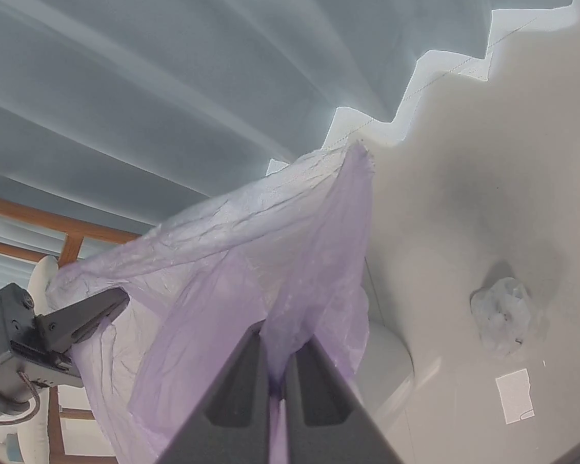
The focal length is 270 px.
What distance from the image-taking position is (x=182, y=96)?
36.5cm

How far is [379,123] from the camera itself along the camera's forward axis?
48.5 cm

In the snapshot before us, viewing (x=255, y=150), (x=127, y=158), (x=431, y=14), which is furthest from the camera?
(x=255, y=150)

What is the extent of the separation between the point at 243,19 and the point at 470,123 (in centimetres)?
40.8

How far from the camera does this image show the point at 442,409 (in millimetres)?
327

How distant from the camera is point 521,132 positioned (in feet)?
1.068

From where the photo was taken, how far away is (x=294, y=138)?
0.500 m

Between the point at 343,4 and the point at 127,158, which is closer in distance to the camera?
the point at 343,4

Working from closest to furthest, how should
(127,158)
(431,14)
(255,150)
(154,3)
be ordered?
(154,3)
(431,14)
(127,158)
(255,150)

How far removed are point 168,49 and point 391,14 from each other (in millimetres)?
346

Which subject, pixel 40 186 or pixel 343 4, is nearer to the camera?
pixel 343 4

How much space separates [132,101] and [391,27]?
17.53 inches

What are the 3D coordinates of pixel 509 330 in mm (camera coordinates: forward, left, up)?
(263, -264, -129)

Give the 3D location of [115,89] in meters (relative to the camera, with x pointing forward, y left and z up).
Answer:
(0.326, 0.276, 0.214)

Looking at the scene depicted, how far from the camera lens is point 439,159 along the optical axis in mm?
406

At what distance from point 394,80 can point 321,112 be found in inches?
5.95

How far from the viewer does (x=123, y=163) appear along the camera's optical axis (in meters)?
0.455

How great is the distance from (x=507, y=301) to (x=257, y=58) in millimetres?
480

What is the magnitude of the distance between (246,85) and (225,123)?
82mm

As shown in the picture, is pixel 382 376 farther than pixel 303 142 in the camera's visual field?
No

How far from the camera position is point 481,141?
1.202ft

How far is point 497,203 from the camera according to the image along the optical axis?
1.119 ft

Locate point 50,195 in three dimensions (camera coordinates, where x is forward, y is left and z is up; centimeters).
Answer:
(45.3, 53.2, 6.0)
